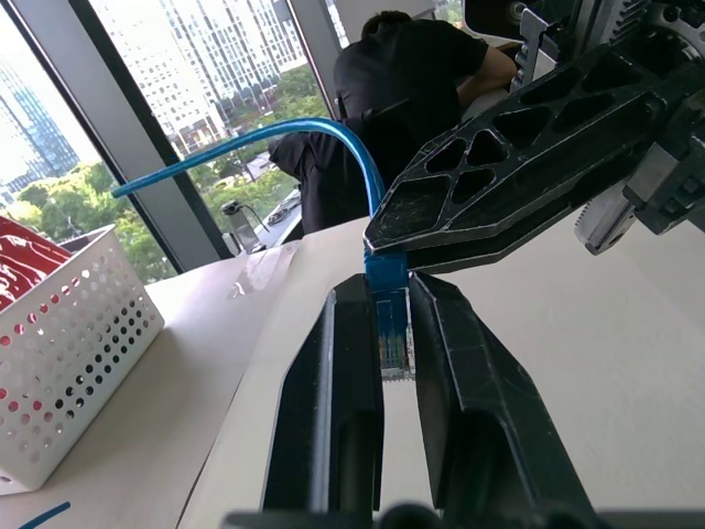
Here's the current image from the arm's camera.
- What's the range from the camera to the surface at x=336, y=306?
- 0.079 m.
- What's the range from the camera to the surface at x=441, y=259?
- 0.102 m.
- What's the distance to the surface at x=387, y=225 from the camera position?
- 0.100 m.
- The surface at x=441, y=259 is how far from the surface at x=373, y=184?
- 0.032 m.
